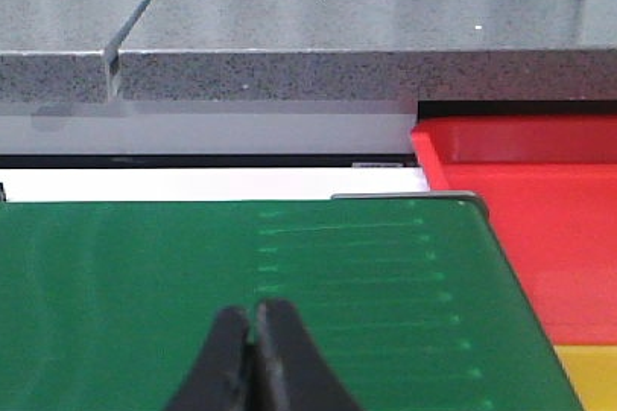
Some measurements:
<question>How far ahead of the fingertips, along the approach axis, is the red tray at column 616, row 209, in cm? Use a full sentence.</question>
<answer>Counting only the direction the gripper points, the red tray at column 616, row 209 is ahead of the jaw tips by 35.6 cm.</answer>
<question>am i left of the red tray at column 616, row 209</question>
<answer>Yep.</answer>
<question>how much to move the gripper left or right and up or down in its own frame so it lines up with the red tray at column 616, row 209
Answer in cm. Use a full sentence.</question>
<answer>Aligning the claw with the red tray at column 616, row 209 in the gripper's own frame takes 23.6 cm right and 13.5 cm down.</answer>
